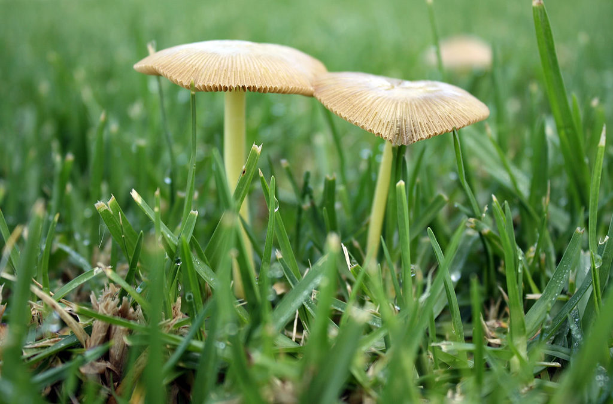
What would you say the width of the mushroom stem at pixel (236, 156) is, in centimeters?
0.5 cm.

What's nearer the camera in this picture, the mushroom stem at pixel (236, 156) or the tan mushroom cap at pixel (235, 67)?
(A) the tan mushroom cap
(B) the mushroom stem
(A) the tan mushroom cap

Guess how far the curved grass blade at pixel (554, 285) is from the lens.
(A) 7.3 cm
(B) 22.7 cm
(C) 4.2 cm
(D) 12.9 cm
(D) 12.9 cm

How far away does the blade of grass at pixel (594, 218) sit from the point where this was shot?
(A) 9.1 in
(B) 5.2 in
(B) 5.2 in

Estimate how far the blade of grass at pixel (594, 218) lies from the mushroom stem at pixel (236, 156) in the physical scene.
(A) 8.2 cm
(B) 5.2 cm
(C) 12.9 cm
(A) 8.2 cm

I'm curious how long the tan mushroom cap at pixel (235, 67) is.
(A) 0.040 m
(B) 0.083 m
(A) 0.040 m

